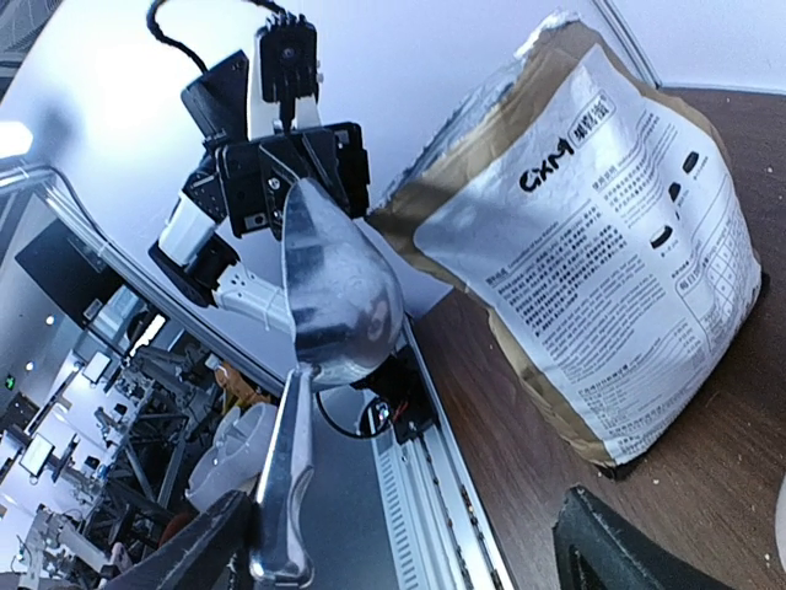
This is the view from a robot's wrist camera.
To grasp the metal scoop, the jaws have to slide left.
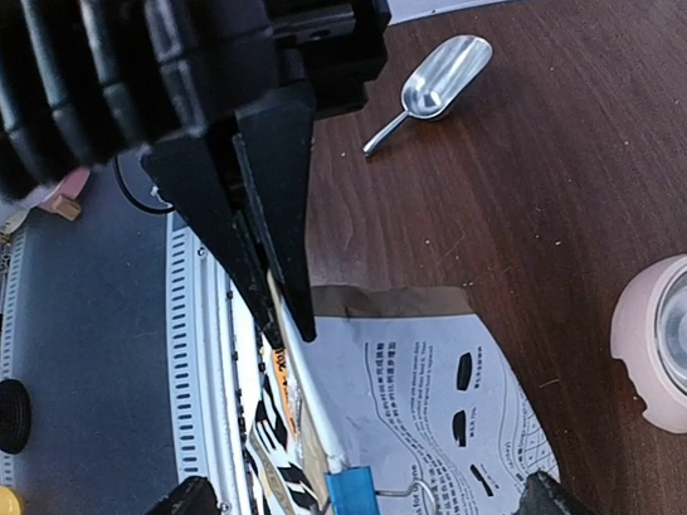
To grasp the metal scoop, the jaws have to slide right.
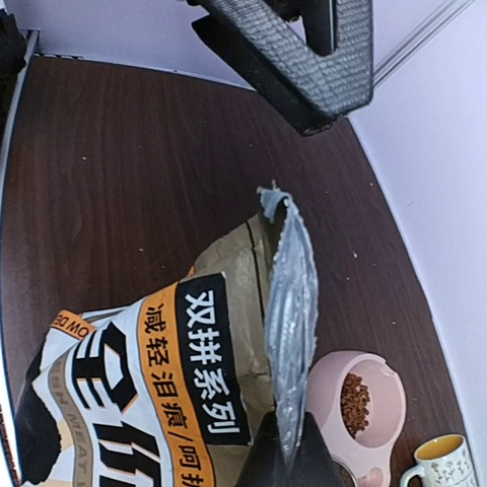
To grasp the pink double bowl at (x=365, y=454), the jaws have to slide right.
